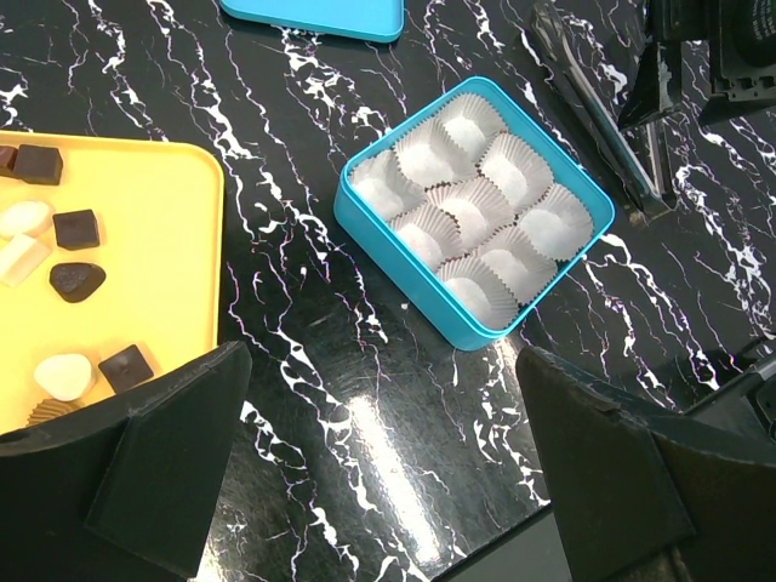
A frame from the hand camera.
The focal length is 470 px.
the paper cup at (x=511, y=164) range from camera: 447 mm
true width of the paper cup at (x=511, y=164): 66 mm
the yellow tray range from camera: 385 mm
